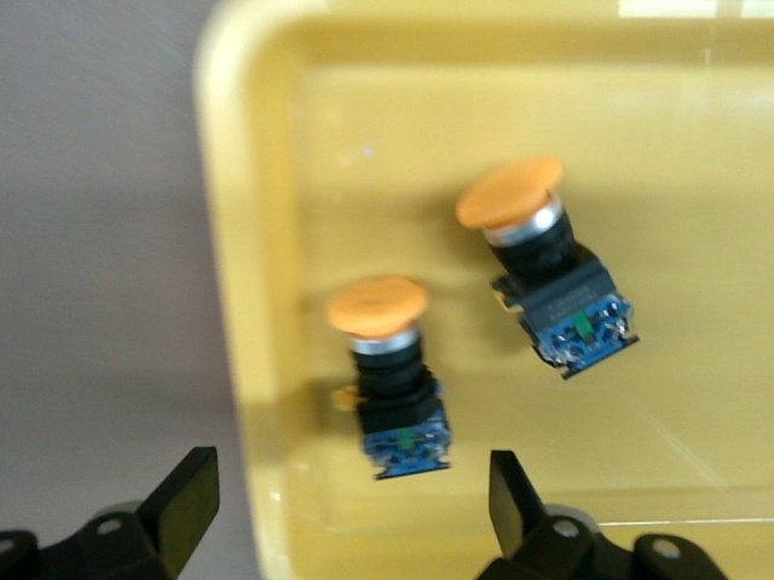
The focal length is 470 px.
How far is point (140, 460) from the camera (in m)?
0.22
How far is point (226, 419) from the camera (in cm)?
21.6
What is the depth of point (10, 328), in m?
0.20
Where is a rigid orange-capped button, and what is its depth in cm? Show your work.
Position in the image: (509, 196)
Edge pixels: (456, 209), (557, 182)
Apparent size = √((557 − 456)² + (209 − 182)²) = 105 px
Actual size ≈ 3.6 cm
Distance = focal length × actual size / apparent size = 470 × 3.6 / 105 = 16.1 cm
